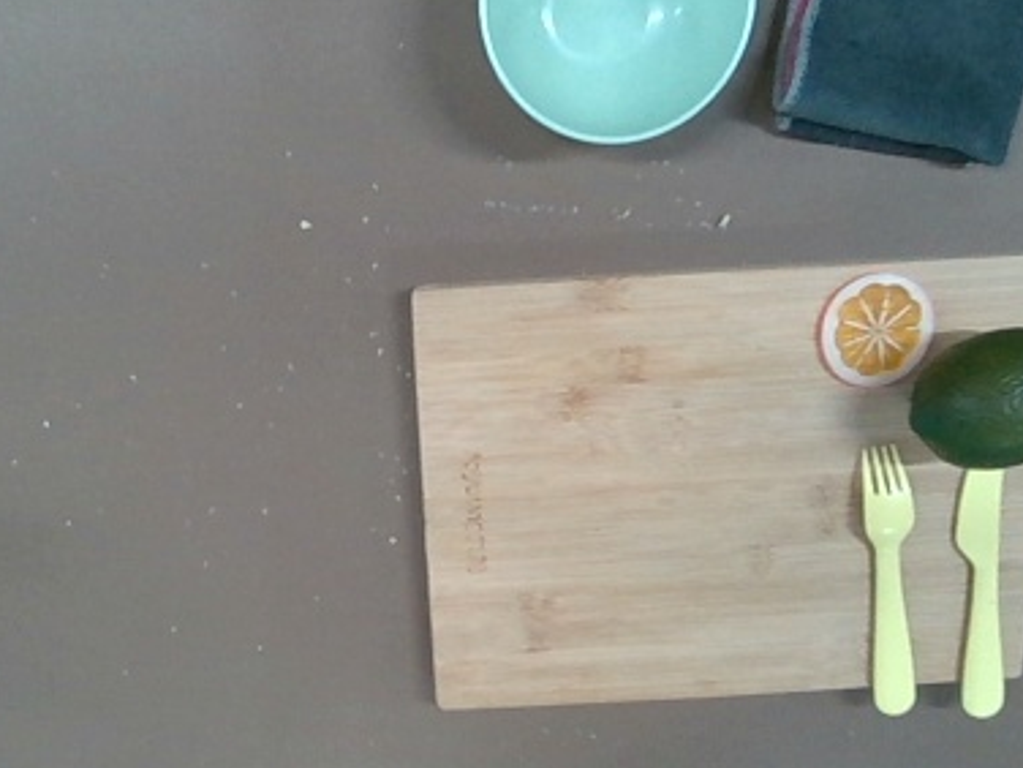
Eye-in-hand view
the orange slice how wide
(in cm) I'd say 5.6 centimeters.
